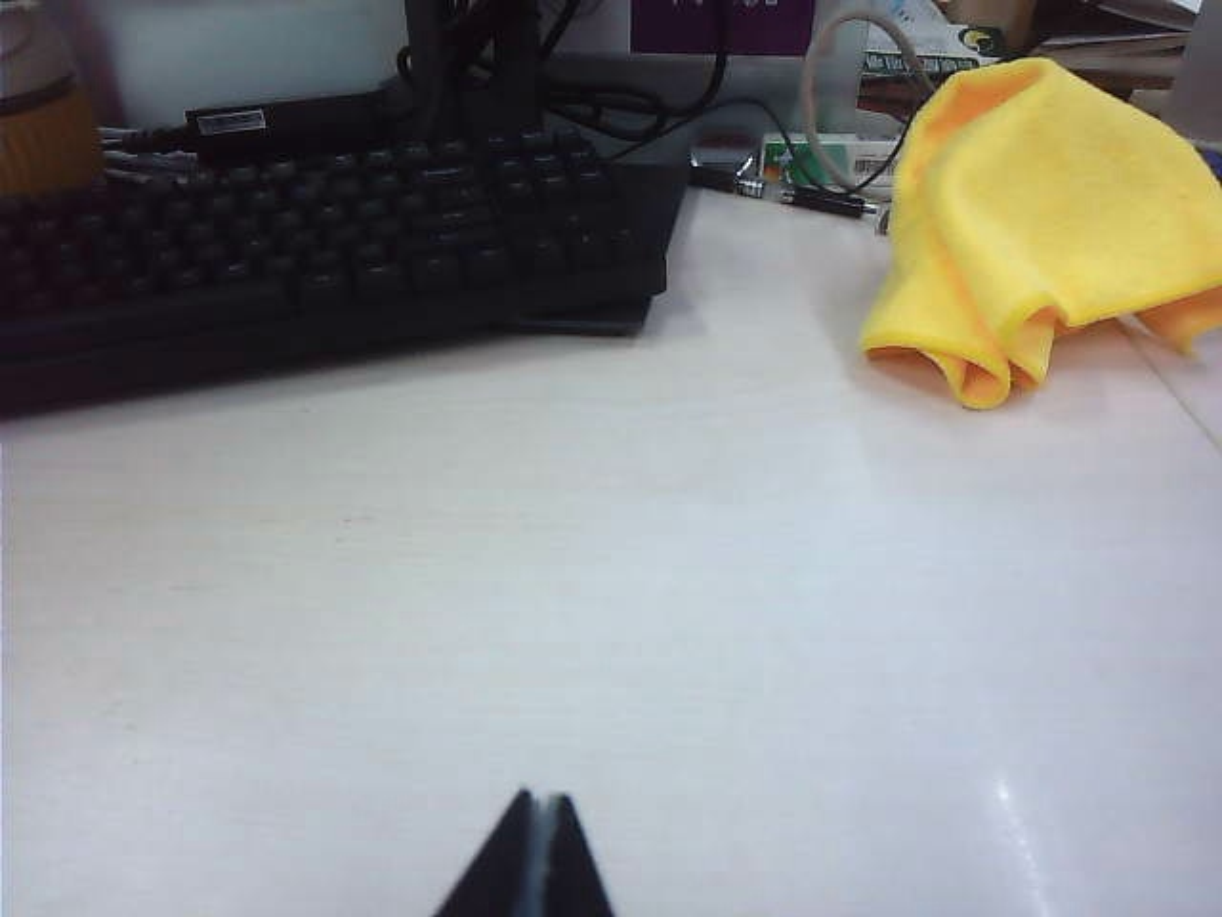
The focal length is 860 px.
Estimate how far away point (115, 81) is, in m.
0.583
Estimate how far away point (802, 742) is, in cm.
24.0
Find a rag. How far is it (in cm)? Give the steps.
Pixel: (1039, 222)
Opposite edges: (1028, 389), (1091, 84)
Size in the image = sqrt((1091 - 1028)^2 + (389 - 84)^2) = 311 px
Real size ≈ 13.3 cm
Distance = focal length * real size / size in the image = 860 * 13.3 / 311 = 36.8 cm
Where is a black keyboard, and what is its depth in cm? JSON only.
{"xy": [287, 249], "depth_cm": 39.4}
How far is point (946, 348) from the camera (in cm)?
35.8
